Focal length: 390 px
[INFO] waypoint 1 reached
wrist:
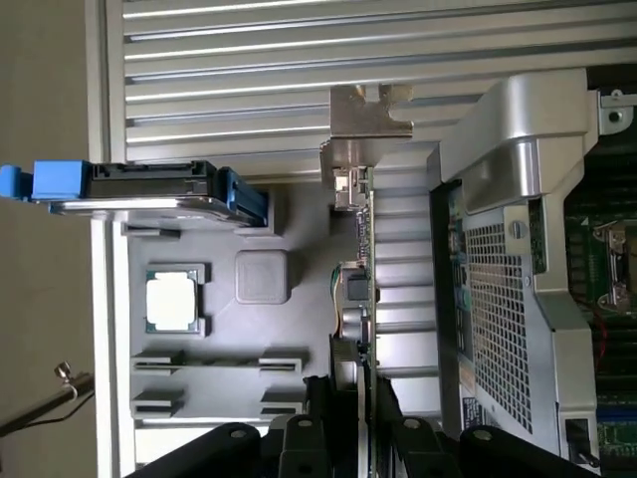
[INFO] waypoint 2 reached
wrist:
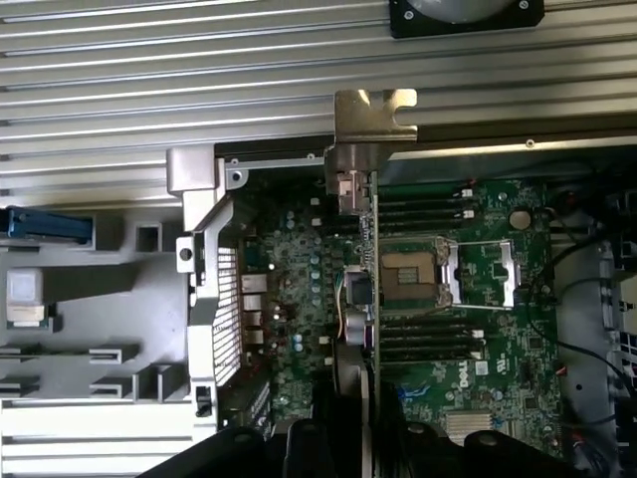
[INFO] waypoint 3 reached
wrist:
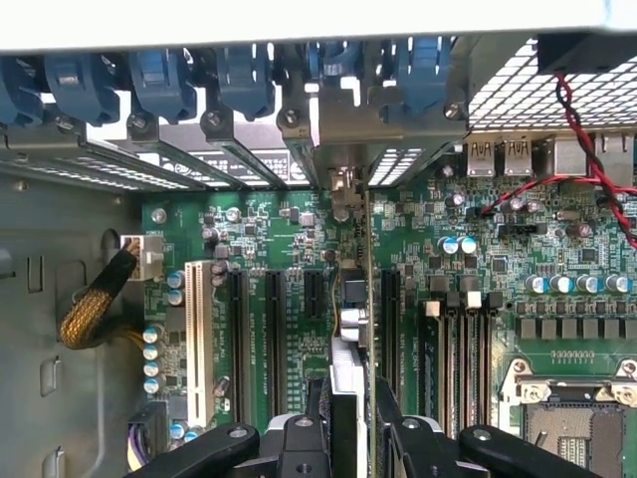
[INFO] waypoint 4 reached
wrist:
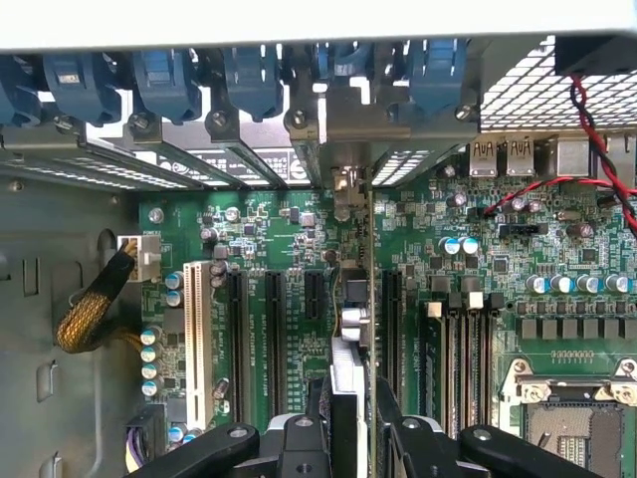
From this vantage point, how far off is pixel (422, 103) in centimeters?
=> approx. 8.8 cm
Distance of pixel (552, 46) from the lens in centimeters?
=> approx. 9.3 cm
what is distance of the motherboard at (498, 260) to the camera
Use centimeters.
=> approx. 20.5 cm
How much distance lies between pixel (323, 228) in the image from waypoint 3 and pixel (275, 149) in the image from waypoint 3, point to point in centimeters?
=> approx. 9.2 cm
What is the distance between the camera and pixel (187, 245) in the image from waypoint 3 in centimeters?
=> approx. 21.6 cm
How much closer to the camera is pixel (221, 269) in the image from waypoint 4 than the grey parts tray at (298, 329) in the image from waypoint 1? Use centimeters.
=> 14.5 cm
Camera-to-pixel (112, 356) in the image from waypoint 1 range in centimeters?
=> approx. 35.9 cm
